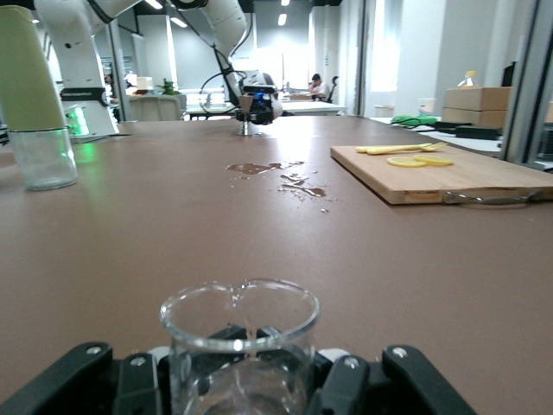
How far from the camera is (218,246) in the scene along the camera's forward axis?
11.25 inches

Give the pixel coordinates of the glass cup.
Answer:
(239, 346)

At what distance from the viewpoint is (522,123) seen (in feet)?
1.738

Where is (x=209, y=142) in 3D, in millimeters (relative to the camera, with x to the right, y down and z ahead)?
(-187, -181, 905)

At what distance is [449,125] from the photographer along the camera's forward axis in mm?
1070

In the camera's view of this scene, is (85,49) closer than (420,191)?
No

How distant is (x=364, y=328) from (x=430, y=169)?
0.354 meters

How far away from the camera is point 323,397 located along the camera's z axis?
0.314 feet

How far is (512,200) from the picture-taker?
0.375 meters

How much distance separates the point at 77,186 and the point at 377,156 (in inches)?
18.49

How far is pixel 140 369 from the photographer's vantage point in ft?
0.344

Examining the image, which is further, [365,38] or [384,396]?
[365,38]

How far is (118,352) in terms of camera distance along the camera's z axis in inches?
6.63

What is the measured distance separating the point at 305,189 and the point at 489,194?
0.217m

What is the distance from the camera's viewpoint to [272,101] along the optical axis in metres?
0.974

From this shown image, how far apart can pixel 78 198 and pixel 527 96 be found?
676 millimetres

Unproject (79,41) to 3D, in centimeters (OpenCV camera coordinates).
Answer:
(-54.0, -45.6, 89.9)
